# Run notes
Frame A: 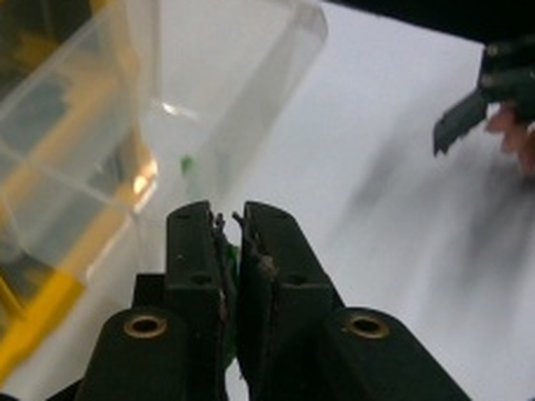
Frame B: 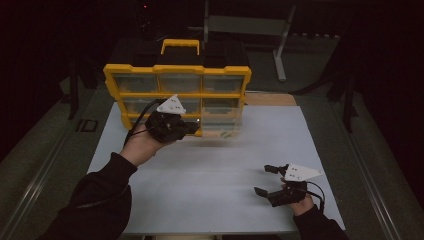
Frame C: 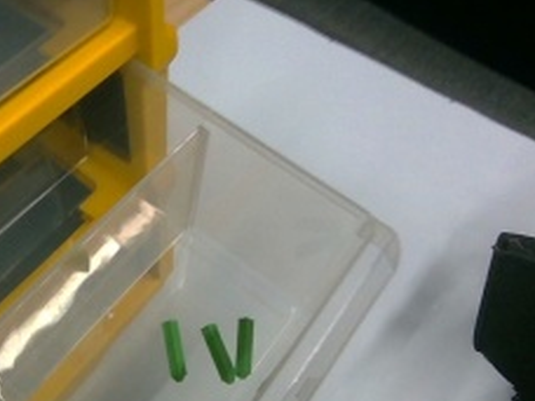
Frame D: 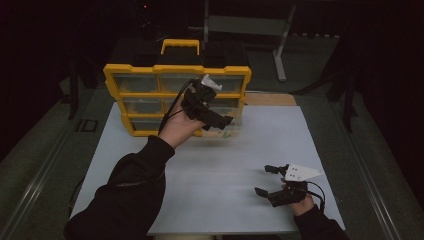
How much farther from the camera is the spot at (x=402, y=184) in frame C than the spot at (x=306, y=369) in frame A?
35.4 cm

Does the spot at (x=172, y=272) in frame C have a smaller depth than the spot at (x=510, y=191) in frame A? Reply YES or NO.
YES

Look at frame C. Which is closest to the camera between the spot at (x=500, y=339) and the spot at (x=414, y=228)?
The spot at (x=500, y=339)

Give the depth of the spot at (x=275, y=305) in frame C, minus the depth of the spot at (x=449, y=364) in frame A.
-10.0 cm

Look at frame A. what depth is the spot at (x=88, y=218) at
15.1 cm

